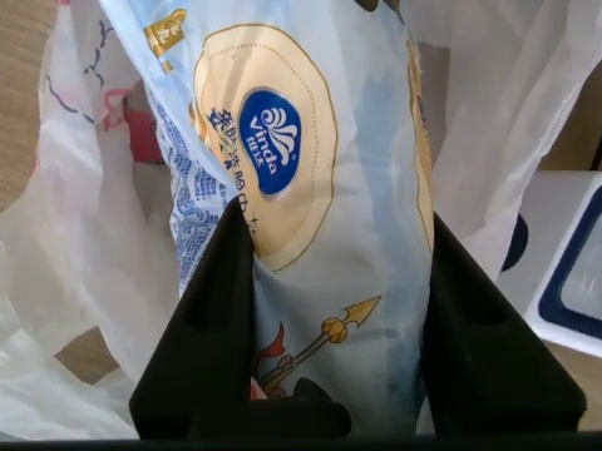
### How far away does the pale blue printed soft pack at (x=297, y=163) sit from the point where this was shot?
8.1cm or so.

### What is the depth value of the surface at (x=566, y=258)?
I'd estimate 22.9cm.

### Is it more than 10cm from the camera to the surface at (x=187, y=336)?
no

